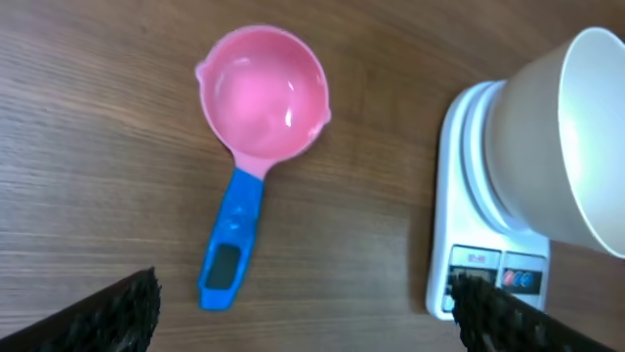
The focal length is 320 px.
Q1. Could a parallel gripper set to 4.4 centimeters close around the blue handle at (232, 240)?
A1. Yes.

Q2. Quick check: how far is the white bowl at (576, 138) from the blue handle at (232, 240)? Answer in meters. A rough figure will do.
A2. That's roughly 0.33 meters.

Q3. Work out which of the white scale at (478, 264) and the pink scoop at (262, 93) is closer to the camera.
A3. The pink scoop, by the look of it.

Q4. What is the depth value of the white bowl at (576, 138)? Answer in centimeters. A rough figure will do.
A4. Estimated at 30 centimeters.

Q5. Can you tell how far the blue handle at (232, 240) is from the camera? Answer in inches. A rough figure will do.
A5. I'd estimate 7 inches.

